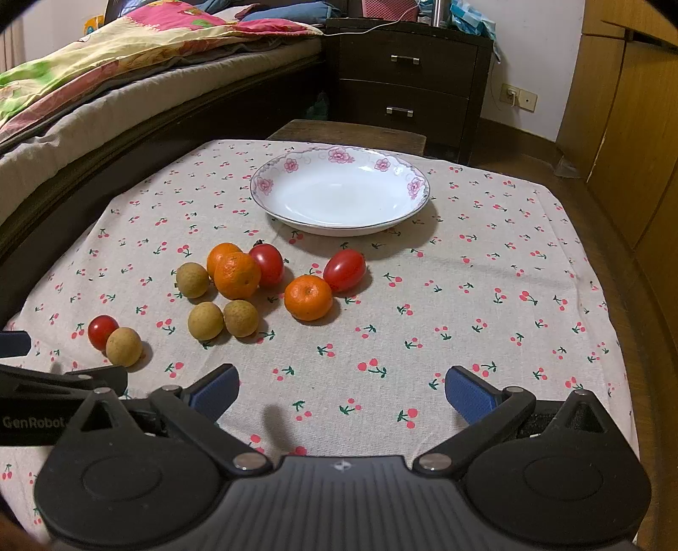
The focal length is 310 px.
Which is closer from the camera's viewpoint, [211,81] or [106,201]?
[106,201]

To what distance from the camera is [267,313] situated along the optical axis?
0.235 m

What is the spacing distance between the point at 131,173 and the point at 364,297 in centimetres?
38.0

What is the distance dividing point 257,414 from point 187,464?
138mm

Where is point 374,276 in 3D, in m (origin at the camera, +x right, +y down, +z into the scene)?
(0.028, -0.016, 0.265)

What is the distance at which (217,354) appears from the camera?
0.682ft

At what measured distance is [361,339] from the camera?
22.3 cm

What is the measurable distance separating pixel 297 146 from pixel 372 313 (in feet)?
1.119

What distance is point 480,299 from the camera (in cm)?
24.8

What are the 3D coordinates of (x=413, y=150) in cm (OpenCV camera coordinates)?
(12.2, -24.4, 48.7)

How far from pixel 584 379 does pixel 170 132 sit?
61.2 centimetres

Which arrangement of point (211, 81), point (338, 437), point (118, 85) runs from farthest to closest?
point (211, 81) > point (118, 85) > point (338, 437)

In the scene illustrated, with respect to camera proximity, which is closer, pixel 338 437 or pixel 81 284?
pixel 338 437

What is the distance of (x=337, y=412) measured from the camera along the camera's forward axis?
185 millimetres

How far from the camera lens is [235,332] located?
0.210 m

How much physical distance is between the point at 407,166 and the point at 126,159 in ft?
1.250

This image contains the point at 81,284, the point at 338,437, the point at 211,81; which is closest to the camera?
the point at 338,437

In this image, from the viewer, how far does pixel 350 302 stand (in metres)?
0.246

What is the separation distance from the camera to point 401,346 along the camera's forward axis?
219 mm

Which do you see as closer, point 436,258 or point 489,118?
point 436,258

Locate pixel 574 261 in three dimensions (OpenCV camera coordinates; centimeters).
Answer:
(26.0, -3.7, 28.2)

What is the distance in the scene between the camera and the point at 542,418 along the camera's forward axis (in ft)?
0.245

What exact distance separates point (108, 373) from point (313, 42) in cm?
109.8
